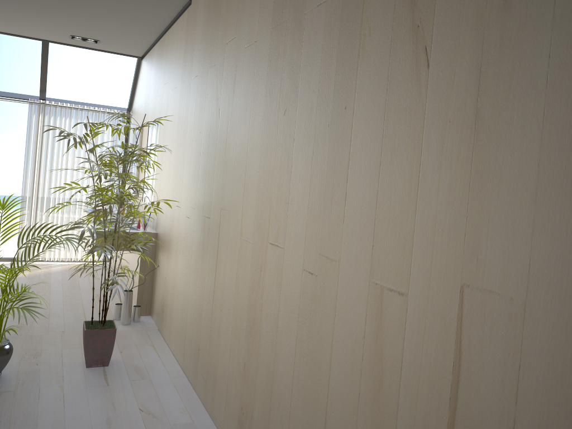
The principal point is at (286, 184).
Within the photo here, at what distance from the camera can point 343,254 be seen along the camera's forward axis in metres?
1.67

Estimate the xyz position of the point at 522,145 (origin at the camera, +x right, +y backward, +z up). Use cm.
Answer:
(51, -106, 8)

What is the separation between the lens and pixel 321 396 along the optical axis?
5.68 feet

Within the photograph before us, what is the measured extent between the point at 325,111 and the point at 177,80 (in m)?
2.71

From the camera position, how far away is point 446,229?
1244 mm

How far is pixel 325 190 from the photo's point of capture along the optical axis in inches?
71.2

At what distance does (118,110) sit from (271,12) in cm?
495

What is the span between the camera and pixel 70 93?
15867 mm

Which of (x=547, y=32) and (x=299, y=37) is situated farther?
(x=299, y=37)

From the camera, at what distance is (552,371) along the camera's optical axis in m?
0.96

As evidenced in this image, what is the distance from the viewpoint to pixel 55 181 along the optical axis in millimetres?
6466

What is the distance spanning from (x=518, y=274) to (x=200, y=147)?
267 cm

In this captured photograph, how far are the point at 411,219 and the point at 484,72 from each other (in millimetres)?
428

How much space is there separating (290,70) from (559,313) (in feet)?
4.98

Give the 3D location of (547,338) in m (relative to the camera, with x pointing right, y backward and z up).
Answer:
(0.52, -0.98, -0.30)

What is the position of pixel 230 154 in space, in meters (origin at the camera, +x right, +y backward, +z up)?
(-0.31, -2.82, 0.17)

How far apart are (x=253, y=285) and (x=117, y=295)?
3313 millimetres

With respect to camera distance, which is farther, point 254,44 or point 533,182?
point 254,44

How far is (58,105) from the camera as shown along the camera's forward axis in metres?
6.40

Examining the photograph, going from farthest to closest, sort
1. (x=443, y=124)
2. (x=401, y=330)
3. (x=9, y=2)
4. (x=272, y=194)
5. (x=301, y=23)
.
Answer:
(x=9, y=2), (x=272, y=194), (x=301, y=23), (x=401, y=330), (x=443, y=124)

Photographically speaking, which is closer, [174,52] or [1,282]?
[1,282]

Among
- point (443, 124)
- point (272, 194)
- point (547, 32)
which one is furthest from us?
point (272, 194)

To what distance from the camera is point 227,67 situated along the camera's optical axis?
3.01 meters
